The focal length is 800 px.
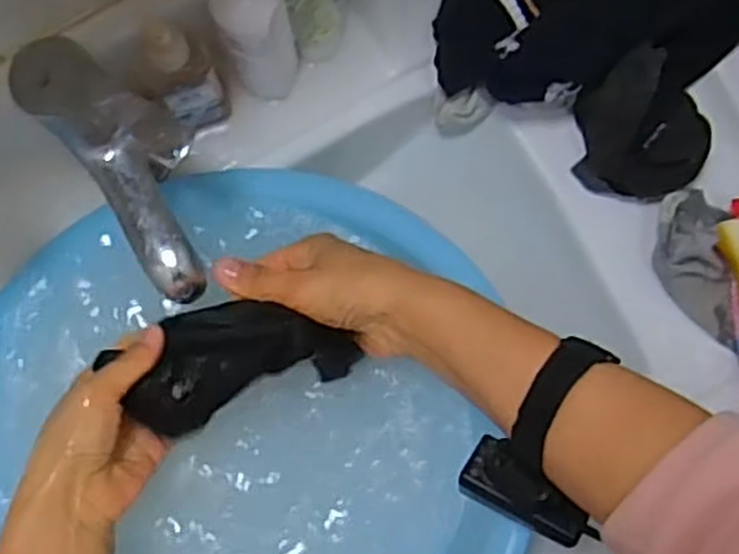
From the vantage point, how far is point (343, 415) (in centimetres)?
54.5

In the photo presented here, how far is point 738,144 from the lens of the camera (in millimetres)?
569

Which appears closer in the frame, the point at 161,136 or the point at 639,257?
the point at 161,136

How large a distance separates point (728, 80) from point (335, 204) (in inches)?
11.29

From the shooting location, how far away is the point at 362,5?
566 millimetres

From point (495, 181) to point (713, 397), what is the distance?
0.230 metres

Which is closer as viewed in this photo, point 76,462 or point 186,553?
point 76,462

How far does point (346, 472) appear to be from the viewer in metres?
0.545

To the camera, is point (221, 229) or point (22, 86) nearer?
point (22, 86)

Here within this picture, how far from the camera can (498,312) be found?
40.4 cm

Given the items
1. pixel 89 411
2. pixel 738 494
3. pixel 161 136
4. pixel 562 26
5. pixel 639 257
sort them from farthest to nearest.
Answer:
1. pixel 639 257
2. pixel 562 26
3. pixel 89 411
4. pixel 161 136
5. pixel 738 494

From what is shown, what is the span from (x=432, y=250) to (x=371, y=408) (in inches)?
4.60

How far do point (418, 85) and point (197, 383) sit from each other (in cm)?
26.3

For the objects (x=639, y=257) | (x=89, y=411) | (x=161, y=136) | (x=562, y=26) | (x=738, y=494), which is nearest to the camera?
(x=738, y=494)

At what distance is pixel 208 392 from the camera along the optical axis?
47.3 cm

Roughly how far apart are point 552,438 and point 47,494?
26.3cm

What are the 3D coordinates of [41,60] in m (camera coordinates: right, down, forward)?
(-0.163, -0.107, 0.417)

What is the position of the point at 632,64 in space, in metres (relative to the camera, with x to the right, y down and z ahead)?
(0.169, -0.136, 0.519)

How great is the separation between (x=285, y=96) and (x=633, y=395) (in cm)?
33.6

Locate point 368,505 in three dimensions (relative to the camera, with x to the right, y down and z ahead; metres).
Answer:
(0.000, 0.158, 0.543)

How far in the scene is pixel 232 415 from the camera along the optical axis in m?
0.536

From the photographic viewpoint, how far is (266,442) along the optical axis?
54.0cm

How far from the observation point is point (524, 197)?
612 mm
